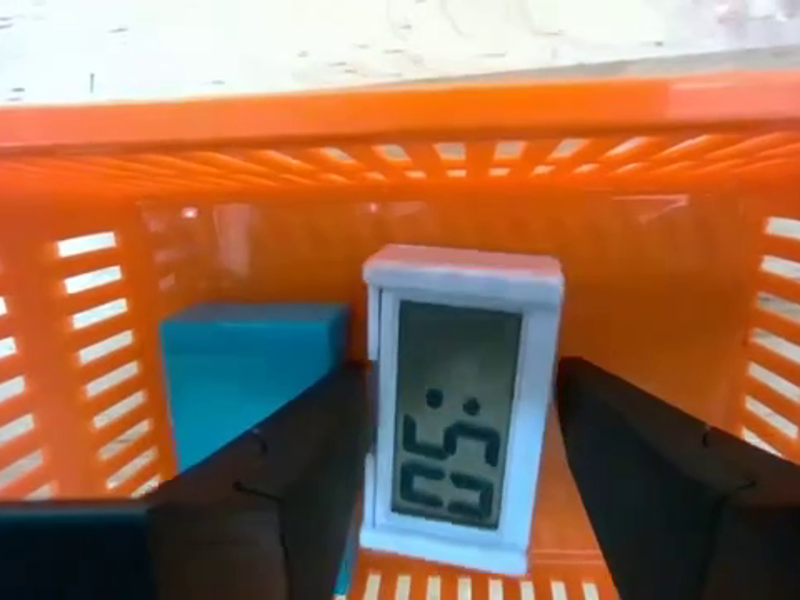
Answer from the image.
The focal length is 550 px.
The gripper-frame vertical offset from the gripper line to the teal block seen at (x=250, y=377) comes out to 4 mm up.
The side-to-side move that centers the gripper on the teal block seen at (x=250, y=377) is 45 mm left.
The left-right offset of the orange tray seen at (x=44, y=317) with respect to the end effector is 78 mm left.
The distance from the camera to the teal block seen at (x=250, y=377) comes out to 107 mm.
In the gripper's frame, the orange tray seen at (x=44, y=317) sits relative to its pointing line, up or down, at 19 mm up.
